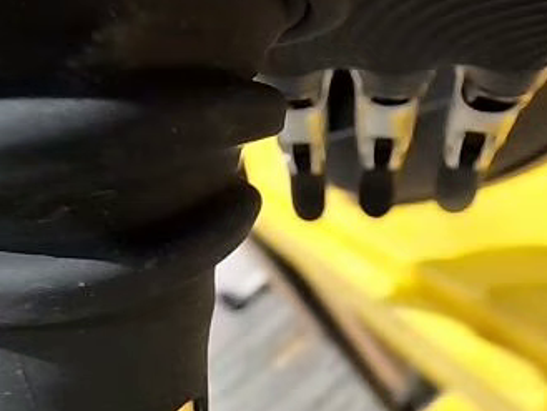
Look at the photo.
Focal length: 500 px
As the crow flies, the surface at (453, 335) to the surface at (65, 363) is 16.2 centimeters.
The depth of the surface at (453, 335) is 18.6 centimeters.
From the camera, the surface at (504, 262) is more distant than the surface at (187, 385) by 13.1 centimeters.
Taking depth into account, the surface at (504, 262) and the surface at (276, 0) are 17.5 centimeters apart.
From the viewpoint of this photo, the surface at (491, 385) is 16.2 centimeters away.
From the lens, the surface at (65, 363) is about 5.8 centimeters away.
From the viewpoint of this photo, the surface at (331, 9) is 6.9 centimeters away.
